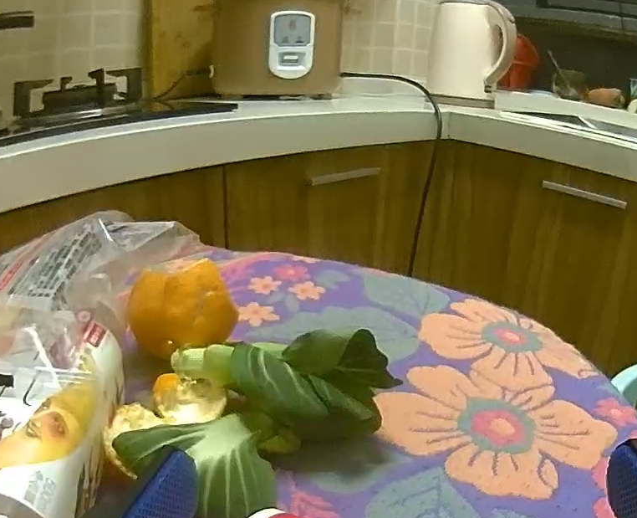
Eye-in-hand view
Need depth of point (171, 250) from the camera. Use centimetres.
Close to 26.6 centimetres.
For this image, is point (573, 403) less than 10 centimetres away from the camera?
No
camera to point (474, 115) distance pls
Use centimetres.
Approximately 81.5 centimetres.
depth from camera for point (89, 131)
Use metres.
About 0.508 metres.
